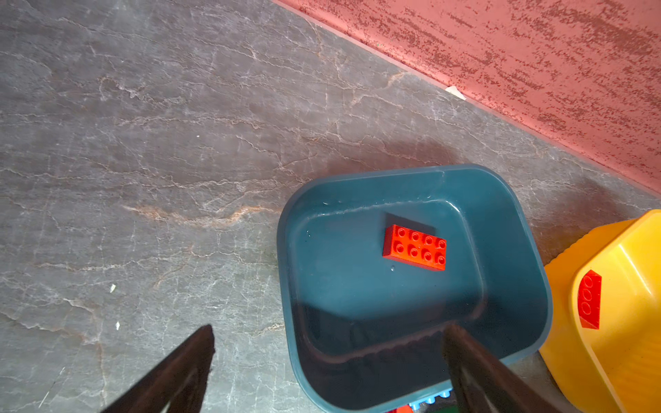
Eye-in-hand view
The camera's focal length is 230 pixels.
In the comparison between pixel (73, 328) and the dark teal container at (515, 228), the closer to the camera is pixel (73, 328).
